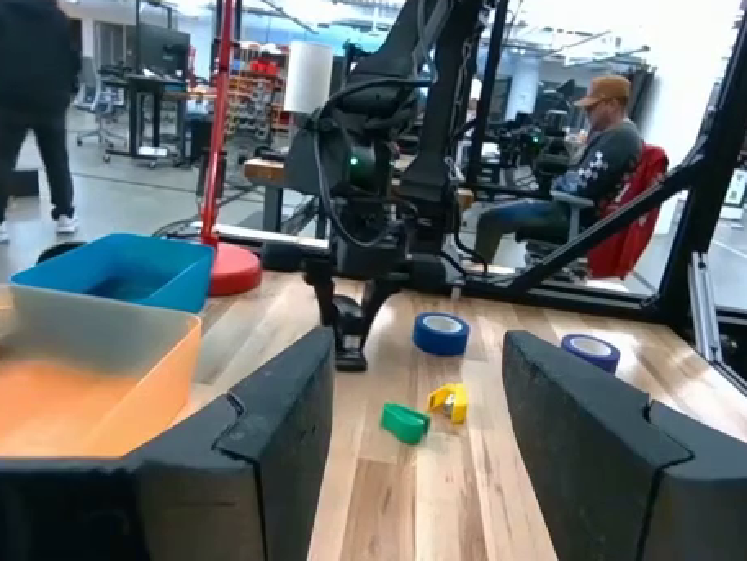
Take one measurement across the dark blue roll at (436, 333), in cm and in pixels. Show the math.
True size ≈ 6.2 cm
Edges: (414, 329), (468, 339)
Size in the image = √((468 - 414)² + (339 - 329)²) = 55 px
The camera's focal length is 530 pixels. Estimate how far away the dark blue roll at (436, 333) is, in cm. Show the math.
Distance from the camera = focal length × true size / size in the image = 530 × 6.2 / 55 = 59.7 cm
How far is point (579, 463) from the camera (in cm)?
7.6
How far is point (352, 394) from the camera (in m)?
0.489
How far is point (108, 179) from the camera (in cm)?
453.6
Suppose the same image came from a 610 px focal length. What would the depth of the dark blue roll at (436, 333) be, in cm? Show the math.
Distance from the camera = focal length × true size / size in the image = 610 × 6.2 / 55 = 68.8 cm
